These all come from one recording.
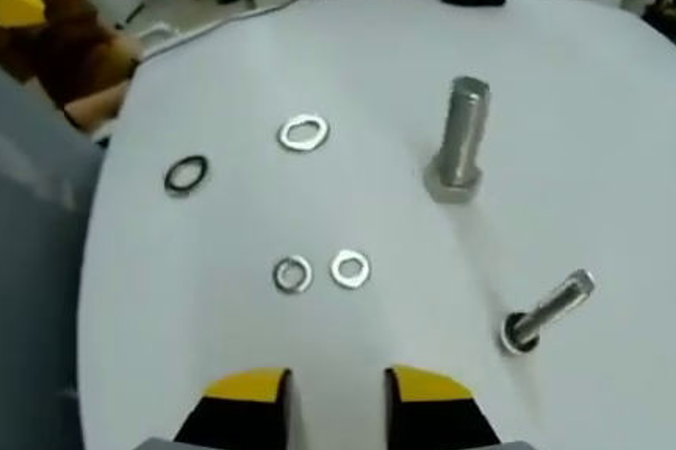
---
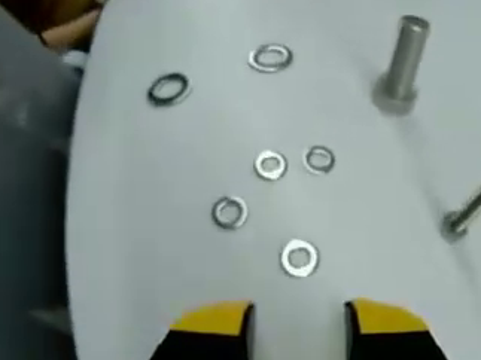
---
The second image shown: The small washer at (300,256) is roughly 1.9 centimeters across.
